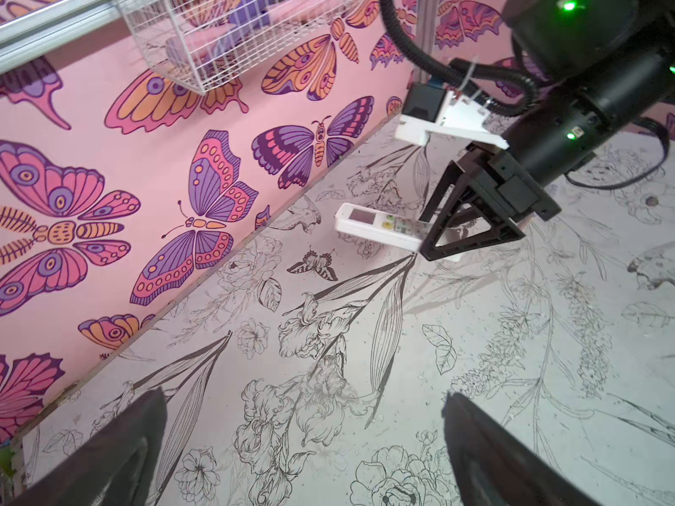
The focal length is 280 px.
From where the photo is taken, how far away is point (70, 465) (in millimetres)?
59

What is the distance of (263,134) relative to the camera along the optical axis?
1.790 feet

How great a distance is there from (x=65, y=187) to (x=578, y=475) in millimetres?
681

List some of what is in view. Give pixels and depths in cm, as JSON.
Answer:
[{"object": "remote", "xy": [377, 228], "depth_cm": 30.2}]

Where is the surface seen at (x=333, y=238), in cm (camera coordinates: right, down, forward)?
(-1.3, -2.6, 55.8)

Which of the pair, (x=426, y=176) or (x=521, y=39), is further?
(x=426, y=176)

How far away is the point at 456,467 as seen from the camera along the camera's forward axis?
9.5 centimetres

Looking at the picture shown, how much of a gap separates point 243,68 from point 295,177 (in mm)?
354

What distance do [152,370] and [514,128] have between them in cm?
56.4

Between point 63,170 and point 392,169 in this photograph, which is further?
point 392,169

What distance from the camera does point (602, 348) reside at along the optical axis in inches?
15.62

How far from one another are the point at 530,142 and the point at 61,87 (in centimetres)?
50.4

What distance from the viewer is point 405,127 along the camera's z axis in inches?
10.48

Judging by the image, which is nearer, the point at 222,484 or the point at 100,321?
the point at 222,484

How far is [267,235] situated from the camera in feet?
1.928

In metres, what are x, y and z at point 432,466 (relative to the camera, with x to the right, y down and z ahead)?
(0.104, 0.225, 0.341)

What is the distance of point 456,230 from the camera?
31.4 centimetres

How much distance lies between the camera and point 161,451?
371 mm
